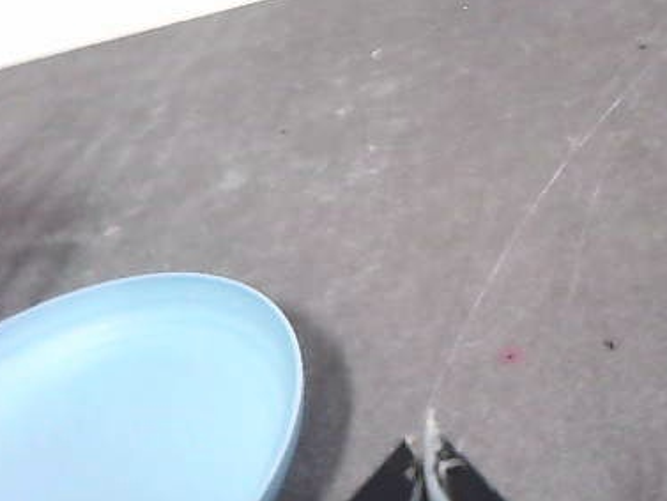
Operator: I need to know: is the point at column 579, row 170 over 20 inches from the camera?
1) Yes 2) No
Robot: 2
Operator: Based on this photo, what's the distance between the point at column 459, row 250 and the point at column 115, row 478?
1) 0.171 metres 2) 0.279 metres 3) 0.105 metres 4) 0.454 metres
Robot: 1
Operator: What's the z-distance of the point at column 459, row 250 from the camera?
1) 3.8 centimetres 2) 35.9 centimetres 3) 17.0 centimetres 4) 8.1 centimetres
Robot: 2
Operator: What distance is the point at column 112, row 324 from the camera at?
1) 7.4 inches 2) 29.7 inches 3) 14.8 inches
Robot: 3
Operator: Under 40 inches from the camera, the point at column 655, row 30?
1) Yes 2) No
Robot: 1
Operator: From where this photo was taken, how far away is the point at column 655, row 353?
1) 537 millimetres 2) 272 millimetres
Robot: 2
